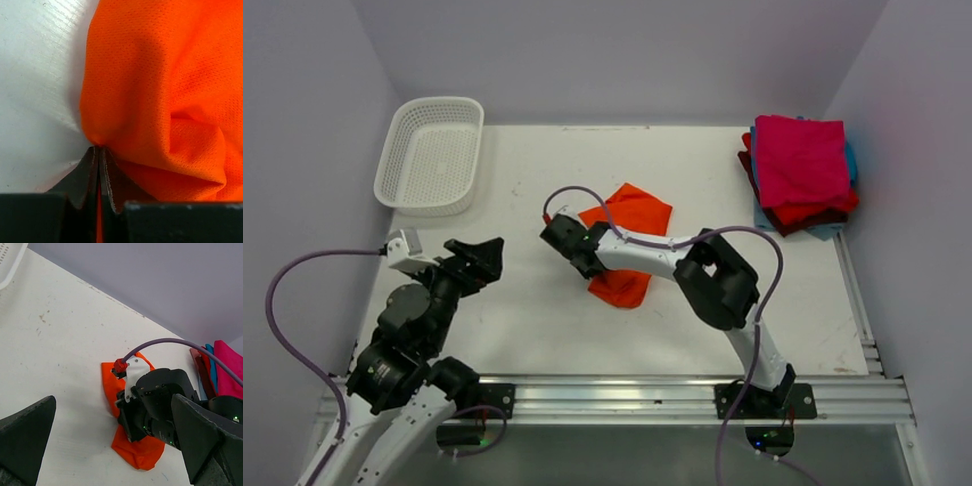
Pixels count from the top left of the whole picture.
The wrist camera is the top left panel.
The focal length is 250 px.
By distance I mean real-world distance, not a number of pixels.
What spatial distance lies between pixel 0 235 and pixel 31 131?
10.7cm

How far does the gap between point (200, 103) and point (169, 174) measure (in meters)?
0.045

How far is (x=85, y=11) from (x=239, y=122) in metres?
0.110

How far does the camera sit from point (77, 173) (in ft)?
0.327

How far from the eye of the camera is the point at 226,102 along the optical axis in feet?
0.496

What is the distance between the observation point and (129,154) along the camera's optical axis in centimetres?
14.0

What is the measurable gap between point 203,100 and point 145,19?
6.1 centimetres

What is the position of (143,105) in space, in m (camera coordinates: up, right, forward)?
(0.008, 0.011, 0.127)

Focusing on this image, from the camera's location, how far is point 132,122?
5.21 inches

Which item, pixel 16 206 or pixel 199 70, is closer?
pixel 16 206

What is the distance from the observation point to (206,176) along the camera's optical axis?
0.462 ft

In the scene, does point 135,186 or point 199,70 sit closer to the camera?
point 135,186

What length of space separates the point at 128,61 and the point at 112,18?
2.2 cm

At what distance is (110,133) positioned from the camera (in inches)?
5.47

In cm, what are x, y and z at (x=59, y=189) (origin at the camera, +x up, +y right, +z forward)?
(-2.3, -2.1, 8.2)

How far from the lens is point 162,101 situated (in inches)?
4.89

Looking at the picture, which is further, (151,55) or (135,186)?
(151,55)

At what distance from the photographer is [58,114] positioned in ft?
0.437

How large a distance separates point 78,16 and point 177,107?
0.073 metres

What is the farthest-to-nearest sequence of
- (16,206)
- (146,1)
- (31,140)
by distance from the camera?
1. (31,140)
2. (146,1)
3. (16,206)

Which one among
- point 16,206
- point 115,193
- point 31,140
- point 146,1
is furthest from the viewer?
point 31,140

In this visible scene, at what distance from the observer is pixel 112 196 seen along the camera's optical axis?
0.076 meters

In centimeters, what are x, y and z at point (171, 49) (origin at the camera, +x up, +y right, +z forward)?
(3.4, 2.3, 11.9)
